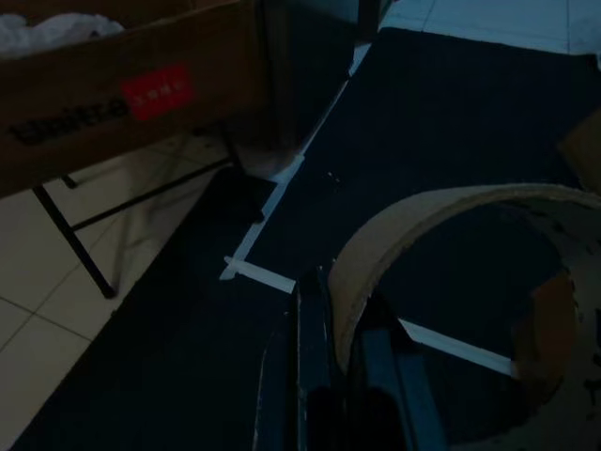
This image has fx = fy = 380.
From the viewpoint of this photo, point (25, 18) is sixty-six centimetres away.
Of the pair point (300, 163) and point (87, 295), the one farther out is point (300, 163).
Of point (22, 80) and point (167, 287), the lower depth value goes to point (22, 80).
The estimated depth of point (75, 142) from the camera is fifty-three centimetres.
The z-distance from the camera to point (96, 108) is fifty-one centimetres.
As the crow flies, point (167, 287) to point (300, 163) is fifty centimetres.
